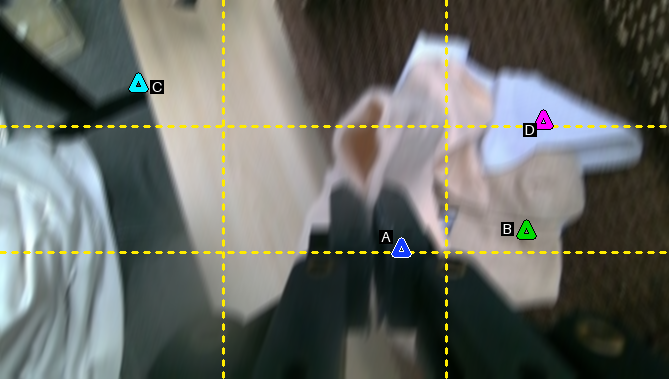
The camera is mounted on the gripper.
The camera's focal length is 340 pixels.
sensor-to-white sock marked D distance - 10.6 in
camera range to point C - 44.1 in
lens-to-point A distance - 3.1 in
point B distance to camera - 10.1 in
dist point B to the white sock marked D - 3.5 in
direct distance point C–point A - 50.6 in
